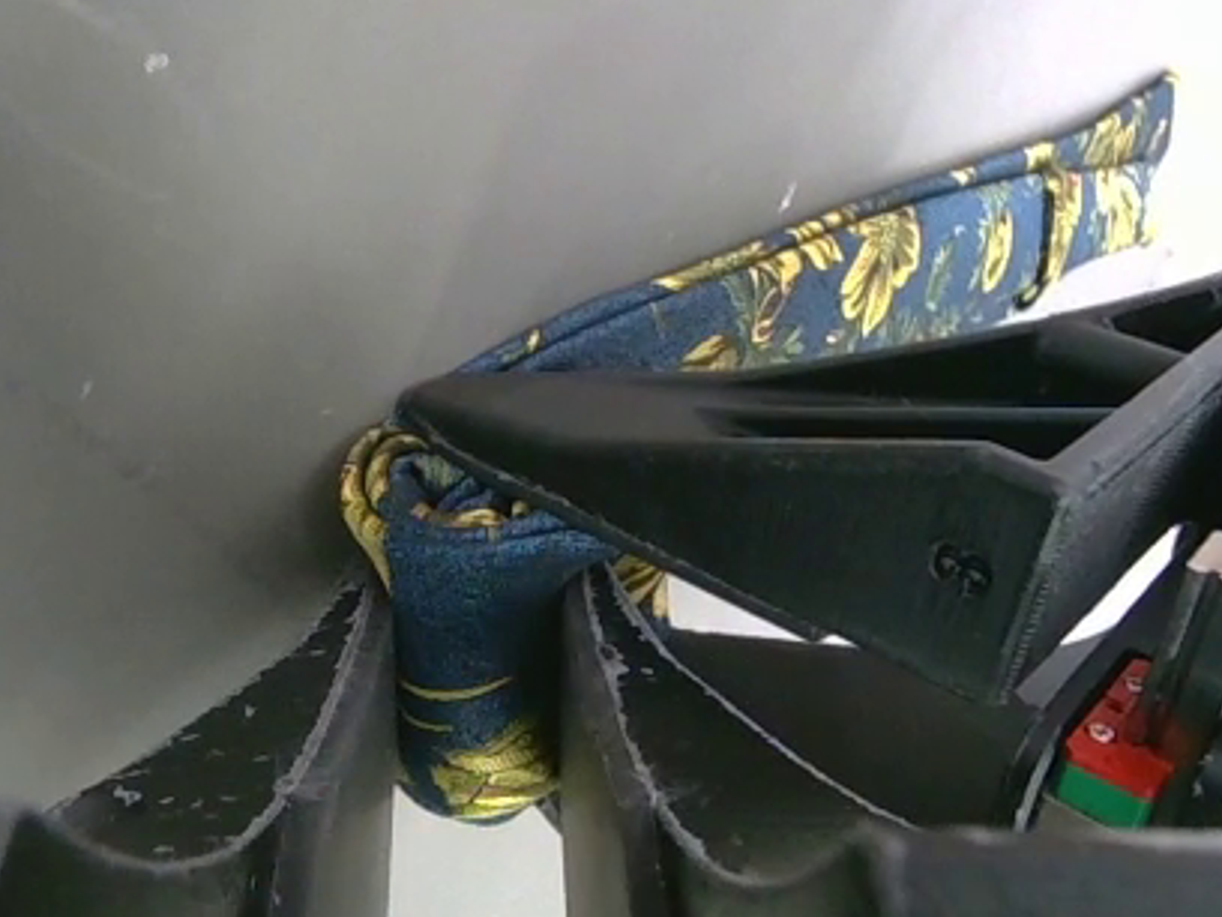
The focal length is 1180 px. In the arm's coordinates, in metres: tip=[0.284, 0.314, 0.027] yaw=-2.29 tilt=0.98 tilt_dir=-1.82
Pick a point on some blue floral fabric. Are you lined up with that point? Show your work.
Blue floral fabric: pixel (932, 259)
Spot straight below the gripper: (382, 526)
Offset right in the picture ≈ 0.161 m
Offset up in the picture ≈ -0.004 m
Picture right, in the arm's axes = (cos(yaw), sin(yaw)) = (cos(-2.29), sin(-2.29)) = (-0.659, -0.752)
Picture up, in the arm's axes = (-sin(yaw), cos(yaw)) = (0.752, -0.659)
Move = offset right × picture right + offset up × picture up = 0.161 × (-0.659, -0.752) + (-0.004) × (0.752, -0.659) = (-0.109, -0.118) m
Goal = tip + move = (0.284, 0.314) + (-0.109, -0.118) = (0.175, 0.196) m
Distance to move = √((-0.109)² + (-0.118)²) = 0.161 m
Lined up (within 0.02 m)? 0.161 ≥ 0.02, so no
